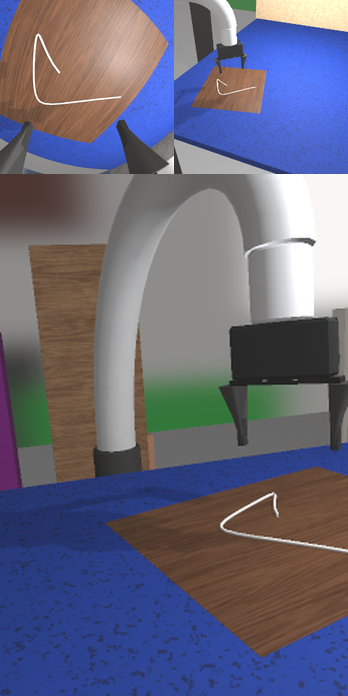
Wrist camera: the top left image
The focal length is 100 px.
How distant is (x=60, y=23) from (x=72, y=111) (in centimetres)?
18.0

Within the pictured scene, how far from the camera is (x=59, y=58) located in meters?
0.162

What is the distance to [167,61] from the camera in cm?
20.4

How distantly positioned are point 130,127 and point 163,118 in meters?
0.183

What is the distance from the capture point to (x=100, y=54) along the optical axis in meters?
0.172

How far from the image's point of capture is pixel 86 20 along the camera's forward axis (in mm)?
139

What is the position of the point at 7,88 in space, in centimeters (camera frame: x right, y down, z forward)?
(-16.6, 0.3, 16.8)

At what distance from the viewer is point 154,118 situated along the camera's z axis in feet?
1.018

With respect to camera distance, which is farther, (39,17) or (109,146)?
(109,146)

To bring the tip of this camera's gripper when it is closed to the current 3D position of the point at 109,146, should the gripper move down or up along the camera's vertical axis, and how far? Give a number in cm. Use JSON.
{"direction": "down", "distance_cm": 18.9}

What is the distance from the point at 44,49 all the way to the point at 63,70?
0.050 metres

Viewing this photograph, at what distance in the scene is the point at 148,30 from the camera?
0.525 feet

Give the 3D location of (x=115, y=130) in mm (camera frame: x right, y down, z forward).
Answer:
(92, 137, 292)

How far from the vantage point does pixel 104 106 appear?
23.0cm

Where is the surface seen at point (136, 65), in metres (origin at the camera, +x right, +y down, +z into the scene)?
(0.105, -0.044, 0.194)

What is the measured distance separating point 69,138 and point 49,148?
0.100m

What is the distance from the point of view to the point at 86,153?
348 millimetres

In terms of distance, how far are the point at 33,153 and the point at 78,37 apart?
0.437 meters

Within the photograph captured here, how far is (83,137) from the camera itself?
0.920 feet

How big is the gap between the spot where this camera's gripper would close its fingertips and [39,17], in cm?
16.7

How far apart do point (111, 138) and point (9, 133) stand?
1.126 ft
